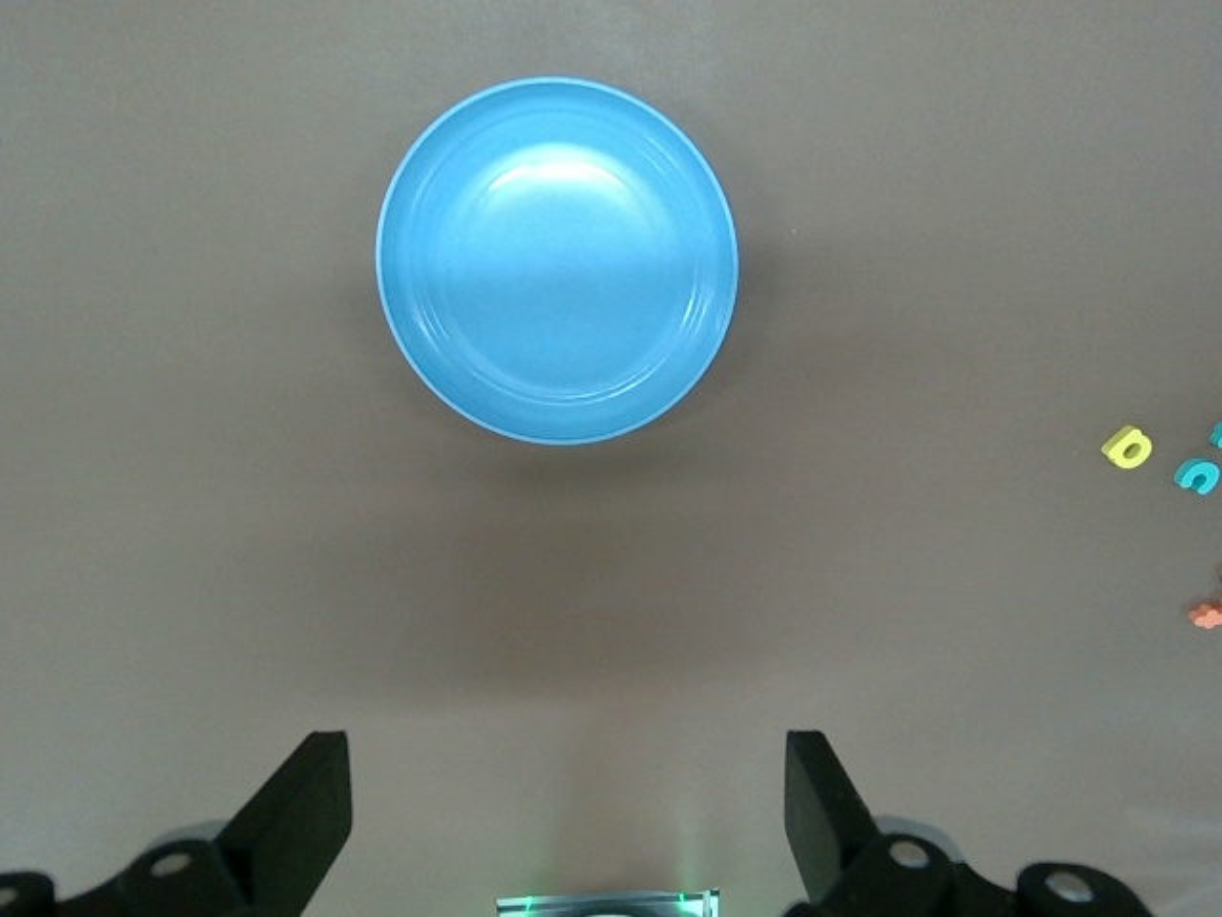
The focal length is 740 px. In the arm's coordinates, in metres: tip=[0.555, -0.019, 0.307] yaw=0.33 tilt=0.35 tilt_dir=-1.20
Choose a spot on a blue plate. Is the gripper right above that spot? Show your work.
Blue plate: pixel (558, 249)
Where the gripper would land: (588, 353)
Offset right in the image ≈ -0.014 m
Offset up in the image ≈ 0.060 m
Image right, in the arm's axes = (cos(yaw), sin(yaw)) = (cos(0.33), sin(0.33)) = (0.946, 0.324)
Image up, in the arm's axes = (-sin(yaw), cos(yaw)) = (-0.324, 0.946)
Move = offset right × image right + offset up × image up = -0.014 × (0.946, 0.324) + 0.060 × (-0.324, 0.946) = (-0.033, 0.052) m
New position = tip + move = (0.555, -0.019) + (-0.033, 0.052) = (0.522, 0.033) m
Length of the move = √((-0.033)² + 0.052²) = 0.062 m
Lined up (within 0.02 m)? 0.062 ≥ 0.02, so no
